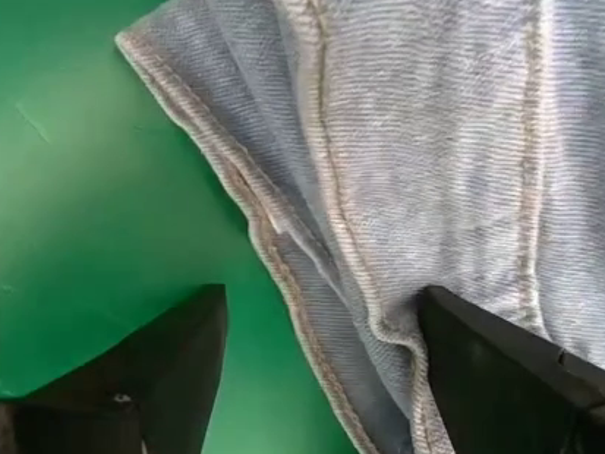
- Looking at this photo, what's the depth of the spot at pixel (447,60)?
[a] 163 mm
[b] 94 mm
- [b] 94 mm
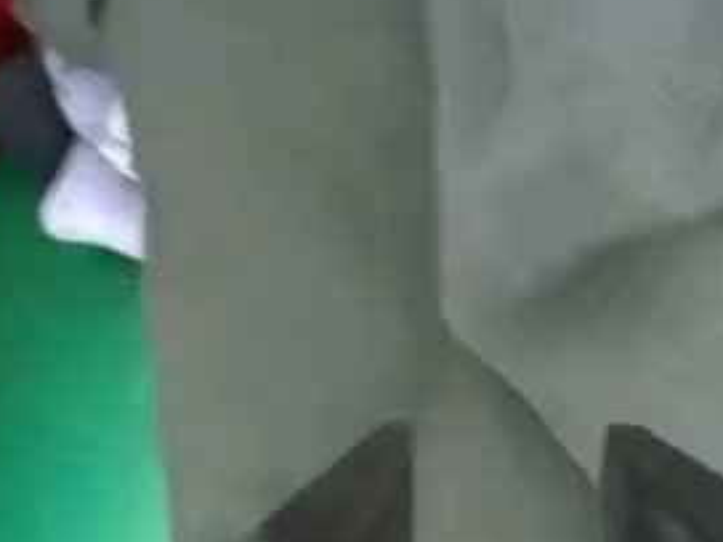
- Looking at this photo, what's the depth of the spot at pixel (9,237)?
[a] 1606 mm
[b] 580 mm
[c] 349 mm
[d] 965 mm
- [c] 349 mm
